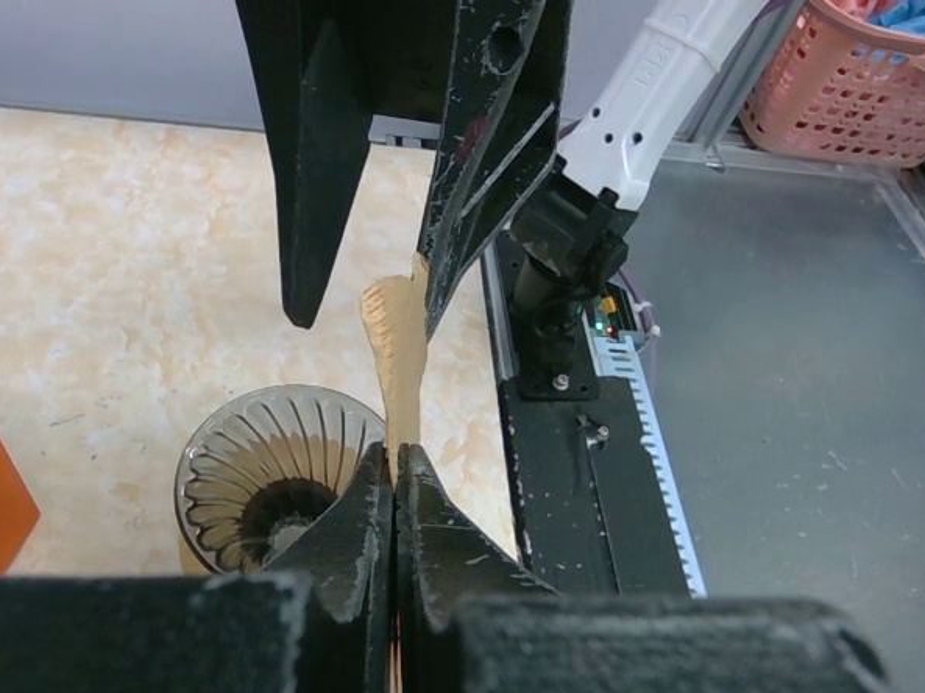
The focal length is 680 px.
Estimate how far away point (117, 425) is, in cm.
50.0
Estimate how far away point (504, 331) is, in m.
0.60
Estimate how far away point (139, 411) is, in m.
0.51
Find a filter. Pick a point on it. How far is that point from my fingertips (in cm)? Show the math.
Where the fingertips would meet: pixel (396, 462), depth ≈ 14.9 cm
Filter: pixel (267, 461), depth ≈ 35.8 cm
Forward = object depth - fingertip depth = 35.8 - 14.9 = 20.9 cm
Right of the fingertips ≈ -6.8 cm
Down from the fingertips ≈ 2.7 cm
Total distance = sqrt(forward^2 + right^2 + down^2) = sqrt(20.9^2 + (-6.8)^2 + 2.7^2) = 22.1 cm
